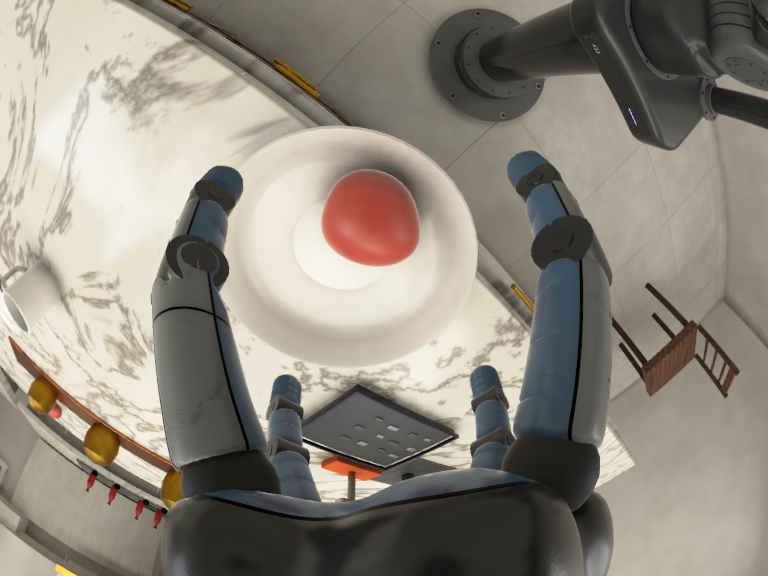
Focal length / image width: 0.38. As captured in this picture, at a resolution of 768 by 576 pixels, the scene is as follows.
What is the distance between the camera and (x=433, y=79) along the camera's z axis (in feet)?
2.926

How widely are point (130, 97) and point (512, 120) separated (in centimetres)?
123.9

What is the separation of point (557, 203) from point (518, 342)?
1.077 feet

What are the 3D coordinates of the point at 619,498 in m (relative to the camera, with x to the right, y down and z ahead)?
(2.177, 1.946, 1.600)

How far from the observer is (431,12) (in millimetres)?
754

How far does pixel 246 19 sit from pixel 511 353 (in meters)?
1.379

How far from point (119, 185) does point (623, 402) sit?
3.605m

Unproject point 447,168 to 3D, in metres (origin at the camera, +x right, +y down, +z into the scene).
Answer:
(0.259, -0.487, 1.118)

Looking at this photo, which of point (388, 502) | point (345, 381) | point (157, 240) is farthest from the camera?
point (345, 381)

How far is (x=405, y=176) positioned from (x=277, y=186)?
0.104 meters

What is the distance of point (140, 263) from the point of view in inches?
10.65

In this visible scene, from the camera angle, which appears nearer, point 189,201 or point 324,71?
point 189,201

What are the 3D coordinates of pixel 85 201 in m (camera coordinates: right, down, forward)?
(-0.365, -0.106, 0.217)

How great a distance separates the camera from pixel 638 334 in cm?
176.6

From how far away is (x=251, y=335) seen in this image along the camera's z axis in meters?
0.334

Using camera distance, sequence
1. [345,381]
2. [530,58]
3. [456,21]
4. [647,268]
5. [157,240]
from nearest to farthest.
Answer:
[157,240] < [345,381] < [530,58] < [456,21] < [647,268]

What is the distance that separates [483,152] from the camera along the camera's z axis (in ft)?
3.537

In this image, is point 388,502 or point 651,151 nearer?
point 388,502

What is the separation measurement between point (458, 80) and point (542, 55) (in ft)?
1.640

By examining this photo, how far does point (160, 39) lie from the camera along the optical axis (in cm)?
14.3

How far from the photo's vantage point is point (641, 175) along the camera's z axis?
42.63 inches

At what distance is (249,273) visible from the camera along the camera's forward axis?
0.258 m

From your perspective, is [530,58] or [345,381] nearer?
[345,381]
